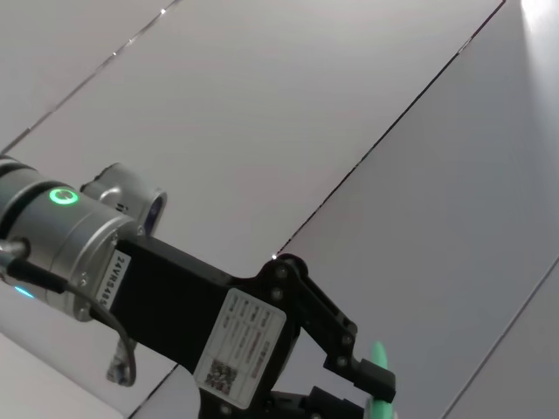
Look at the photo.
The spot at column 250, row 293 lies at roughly 0.261 m from the camera.
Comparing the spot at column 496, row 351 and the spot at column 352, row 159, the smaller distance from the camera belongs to the spot at column 496, row 351.
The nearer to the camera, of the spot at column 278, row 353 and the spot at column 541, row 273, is the spot at column 278, row 353.
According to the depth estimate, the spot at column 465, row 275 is 0.664 m from the camera.
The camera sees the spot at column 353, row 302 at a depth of 0.735 m.
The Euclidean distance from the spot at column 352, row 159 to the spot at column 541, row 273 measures 0.393 m.
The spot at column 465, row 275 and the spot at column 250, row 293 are 0.471 m apart.
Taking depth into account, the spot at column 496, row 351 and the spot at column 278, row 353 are 0.410 m apart.
